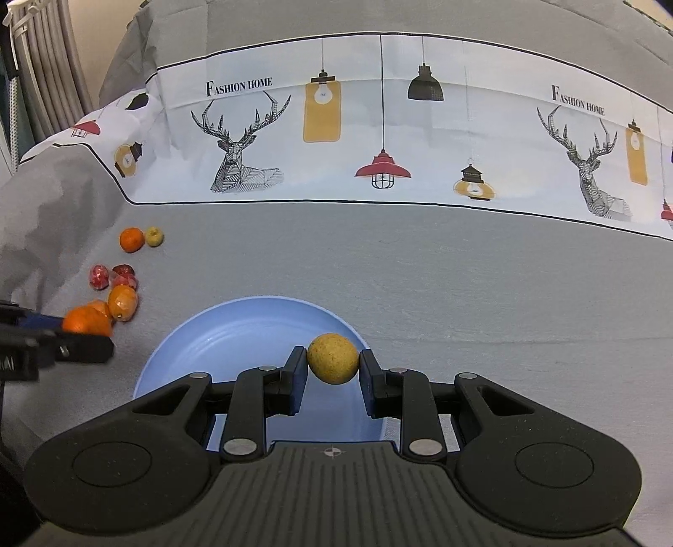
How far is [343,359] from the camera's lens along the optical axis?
0.135m

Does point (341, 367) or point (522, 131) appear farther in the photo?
point (522, 131)

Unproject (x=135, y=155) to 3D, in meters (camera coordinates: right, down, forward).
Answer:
(-0.362, -0.231, 0.455)

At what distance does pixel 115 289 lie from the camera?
28.7 cm

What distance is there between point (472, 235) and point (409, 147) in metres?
0.187

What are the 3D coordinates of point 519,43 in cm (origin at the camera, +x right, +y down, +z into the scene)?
(31.4, -40.7, 34.6)

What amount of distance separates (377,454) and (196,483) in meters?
0.035

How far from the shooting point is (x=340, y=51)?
0.415 meters

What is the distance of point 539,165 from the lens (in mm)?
408

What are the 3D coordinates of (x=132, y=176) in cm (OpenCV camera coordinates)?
(-36.3, -19.0, 45.6)

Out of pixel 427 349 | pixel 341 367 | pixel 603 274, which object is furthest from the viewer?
pixel 603 274

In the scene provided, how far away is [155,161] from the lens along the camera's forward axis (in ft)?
1.669

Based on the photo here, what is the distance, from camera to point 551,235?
34.3cm

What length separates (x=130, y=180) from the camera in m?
0.454

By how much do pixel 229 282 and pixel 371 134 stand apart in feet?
1.031

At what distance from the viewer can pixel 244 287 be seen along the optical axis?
0.323 meters

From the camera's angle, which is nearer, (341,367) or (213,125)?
(341,367)

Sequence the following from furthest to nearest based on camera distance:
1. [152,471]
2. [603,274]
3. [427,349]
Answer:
[603,274], [427,349], [152,471]

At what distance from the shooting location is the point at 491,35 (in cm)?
35.3

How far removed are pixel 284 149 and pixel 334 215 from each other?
176 millimetres

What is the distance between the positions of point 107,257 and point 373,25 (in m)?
0.555

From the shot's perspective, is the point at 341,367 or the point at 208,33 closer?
the point at 341,367

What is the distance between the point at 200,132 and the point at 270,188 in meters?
0.216
